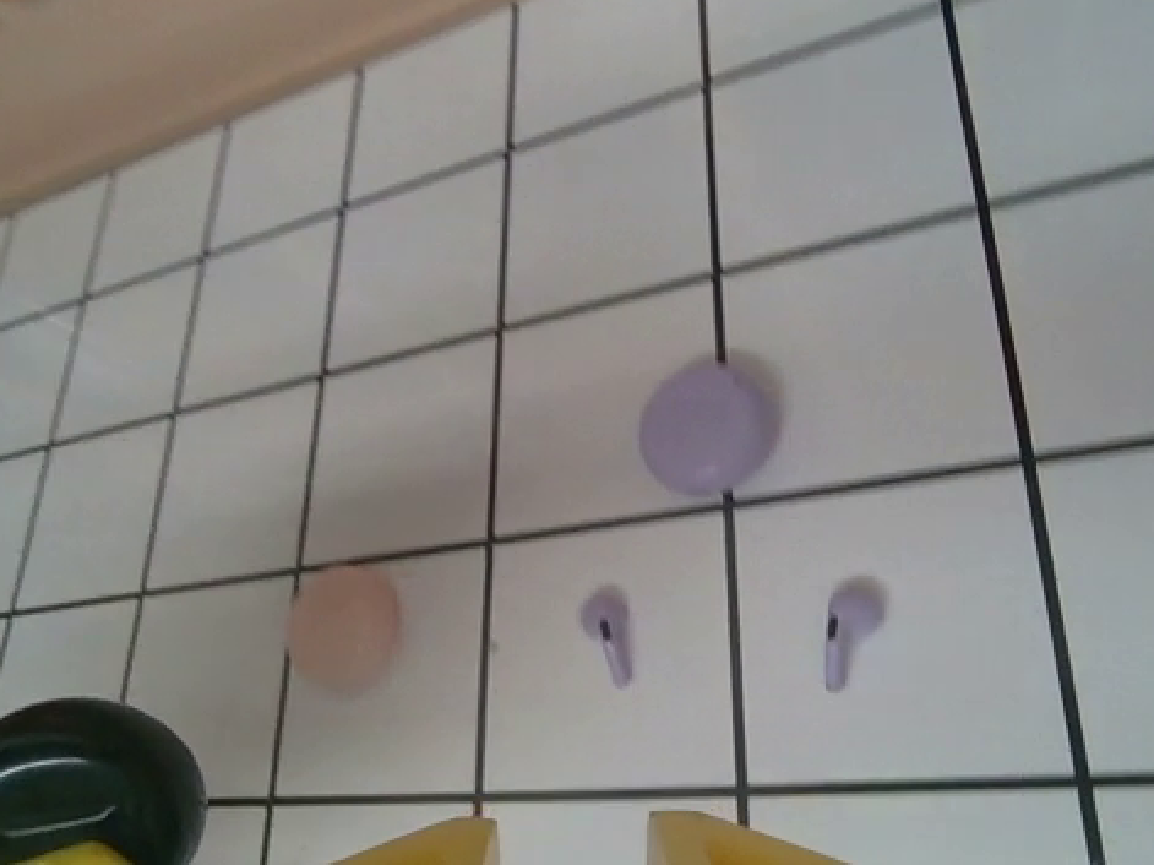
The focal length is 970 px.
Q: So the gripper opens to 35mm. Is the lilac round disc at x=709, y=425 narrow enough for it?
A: nope
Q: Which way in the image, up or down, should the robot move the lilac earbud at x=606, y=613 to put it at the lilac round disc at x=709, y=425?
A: up
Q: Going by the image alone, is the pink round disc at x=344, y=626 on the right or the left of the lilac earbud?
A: left
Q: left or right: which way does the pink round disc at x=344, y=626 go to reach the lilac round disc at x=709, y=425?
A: right
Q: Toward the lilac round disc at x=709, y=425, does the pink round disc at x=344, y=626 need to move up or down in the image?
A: up
